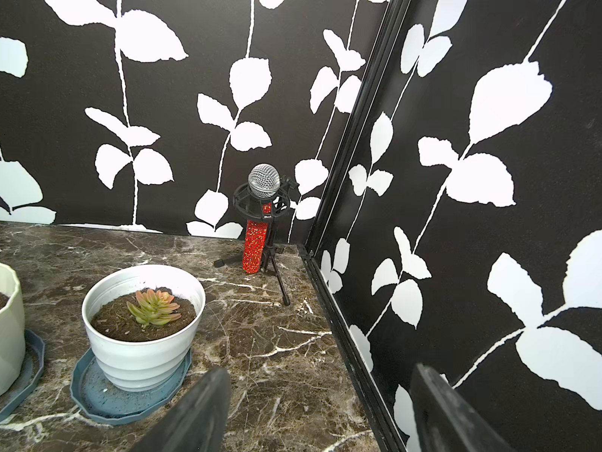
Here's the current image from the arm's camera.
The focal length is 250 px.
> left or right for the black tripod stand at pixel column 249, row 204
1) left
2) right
1
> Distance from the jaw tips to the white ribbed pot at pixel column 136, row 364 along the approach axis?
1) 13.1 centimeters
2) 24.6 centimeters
1
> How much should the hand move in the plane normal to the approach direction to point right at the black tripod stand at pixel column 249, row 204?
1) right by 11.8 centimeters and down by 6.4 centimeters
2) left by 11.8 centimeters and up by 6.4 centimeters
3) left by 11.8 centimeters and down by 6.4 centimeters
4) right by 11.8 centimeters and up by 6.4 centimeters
3
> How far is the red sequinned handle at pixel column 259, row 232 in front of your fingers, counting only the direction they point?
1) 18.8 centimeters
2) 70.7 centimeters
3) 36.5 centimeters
3
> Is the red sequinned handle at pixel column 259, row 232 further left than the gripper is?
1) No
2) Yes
2
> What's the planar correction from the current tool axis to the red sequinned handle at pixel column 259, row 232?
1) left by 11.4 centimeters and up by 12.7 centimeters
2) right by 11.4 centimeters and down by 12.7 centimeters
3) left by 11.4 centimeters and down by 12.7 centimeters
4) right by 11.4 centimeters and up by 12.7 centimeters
3
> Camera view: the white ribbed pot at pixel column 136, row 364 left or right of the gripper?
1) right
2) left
2
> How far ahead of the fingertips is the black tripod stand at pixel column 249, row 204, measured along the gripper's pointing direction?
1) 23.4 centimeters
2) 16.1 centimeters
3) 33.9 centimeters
3
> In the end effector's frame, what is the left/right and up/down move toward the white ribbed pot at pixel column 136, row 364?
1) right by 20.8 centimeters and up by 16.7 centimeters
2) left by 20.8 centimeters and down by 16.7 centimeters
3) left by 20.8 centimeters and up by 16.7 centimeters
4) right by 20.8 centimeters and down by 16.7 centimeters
2
